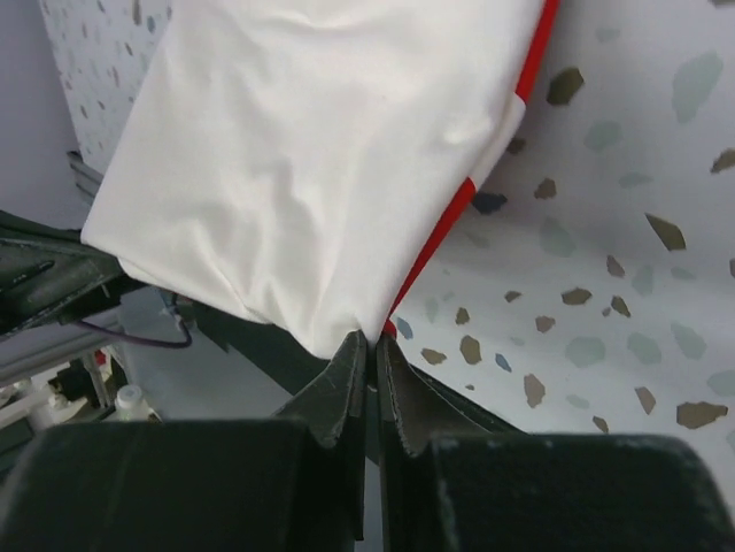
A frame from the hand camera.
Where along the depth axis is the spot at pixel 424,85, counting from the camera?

18.8 centimeters

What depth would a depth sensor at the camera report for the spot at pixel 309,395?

8.8 centimeters

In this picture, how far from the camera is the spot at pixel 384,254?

15.9 centimeters

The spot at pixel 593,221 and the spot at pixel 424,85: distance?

9.1 centimeters

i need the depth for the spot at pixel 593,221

19.1 centimeters

